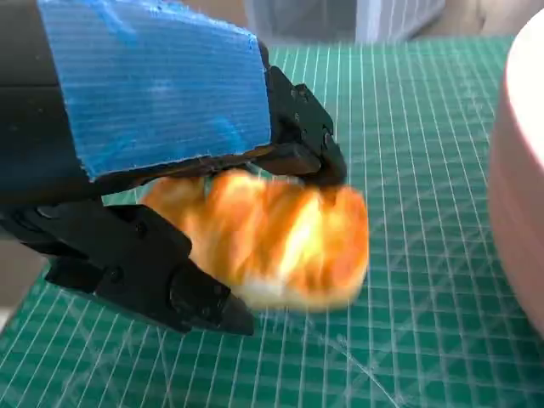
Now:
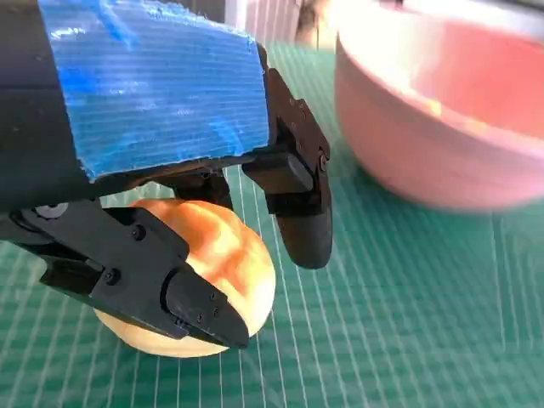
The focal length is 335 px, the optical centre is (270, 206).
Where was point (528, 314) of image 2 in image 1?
out of view
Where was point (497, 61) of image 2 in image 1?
out of view
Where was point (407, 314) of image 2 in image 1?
out of view
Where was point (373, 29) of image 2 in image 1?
out of view
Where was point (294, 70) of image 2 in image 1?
[425, 87]
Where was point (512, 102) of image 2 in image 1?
out of view
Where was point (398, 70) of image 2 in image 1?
out of view
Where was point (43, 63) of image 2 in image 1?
on the gripper
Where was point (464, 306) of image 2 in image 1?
out of view
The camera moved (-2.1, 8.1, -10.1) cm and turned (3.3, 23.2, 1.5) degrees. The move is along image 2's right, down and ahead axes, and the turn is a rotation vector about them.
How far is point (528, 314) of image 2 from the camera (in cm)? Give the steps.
Same point in image 1: out of view, so can't triangulate
Estimated depth ~ 20.6 cm
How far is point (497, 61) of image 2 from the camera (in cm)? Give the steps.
Same point in image 1: out of view, so can't triangulate
Estimated depth ~ 28.6 cm
